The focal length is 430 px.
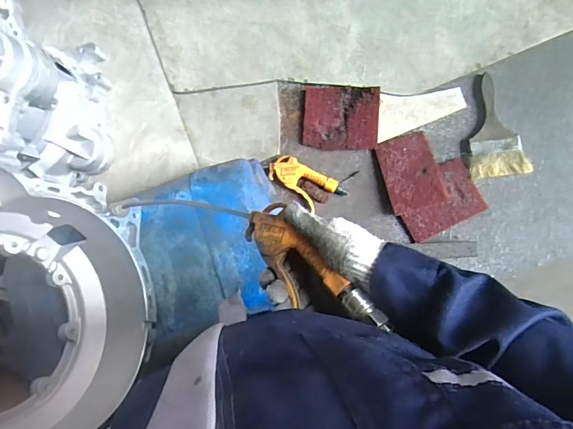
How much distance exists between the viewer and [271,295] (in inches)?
16.25

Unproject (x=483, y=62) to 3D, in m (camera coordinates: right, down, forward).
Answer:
(0.389, -0.301, 0.850)

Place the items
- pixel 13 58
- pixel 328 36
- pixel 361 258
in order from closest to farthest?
pixel 361 258 < pixel 13 58 < pixel 328 36

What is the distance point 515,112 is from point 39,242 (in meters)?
0.874

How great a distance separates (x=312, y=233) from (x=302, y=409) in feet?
0.730

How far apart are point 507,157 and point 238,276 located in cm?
56.2

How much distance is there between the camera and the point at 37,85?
0.686 meters

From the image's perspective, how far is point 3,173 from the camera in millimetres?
489

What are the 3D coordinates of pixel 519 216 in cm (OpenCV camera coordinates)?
(45.0, 0.4, 82.9)

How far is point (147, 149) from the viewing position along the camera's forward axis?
927mm

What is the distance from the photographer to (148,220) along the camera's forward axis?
26.40 inches

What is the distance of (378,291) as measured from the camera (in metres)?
0.366

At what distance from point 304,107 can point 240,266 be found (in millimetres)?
404

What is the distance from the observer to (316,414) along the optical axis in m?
0.187

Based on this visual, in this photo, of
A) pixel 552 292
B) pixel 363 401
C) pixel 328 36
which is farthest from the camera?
pixel 552 292

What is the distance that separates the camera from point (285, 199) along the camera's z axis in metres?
0.889

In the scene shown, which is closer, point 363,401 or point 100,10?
point 363,401

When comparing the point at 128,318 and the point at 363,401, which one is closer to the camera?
the point at 363,401

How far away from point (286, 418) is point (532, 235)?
2.599 feet

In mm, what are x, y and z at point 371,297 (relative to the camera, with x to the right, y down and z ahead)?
(74, 72, 372)

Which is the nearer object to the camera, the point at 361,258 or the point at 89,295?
the point at 361,258

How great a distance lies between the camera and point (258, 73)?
899 millimetres

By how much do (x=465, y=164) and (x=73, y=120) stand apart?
786 millimetres
